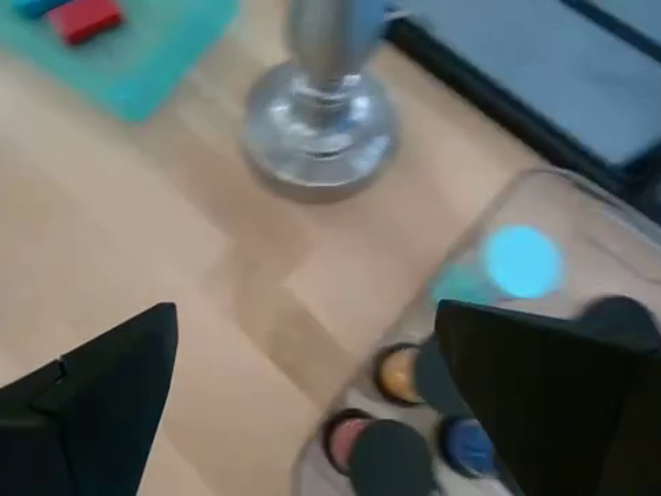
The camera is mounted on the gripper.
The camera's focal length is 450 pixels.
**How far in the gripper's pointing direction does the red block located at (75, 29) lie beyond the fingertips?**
Approximately 0.360 metres

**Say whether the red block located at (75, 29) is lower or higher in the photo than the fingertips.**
Higher

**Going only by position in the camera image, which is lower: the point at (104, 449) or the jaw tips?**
The point at (104, 449)

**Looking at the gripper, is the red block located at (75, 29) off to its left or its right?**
Left

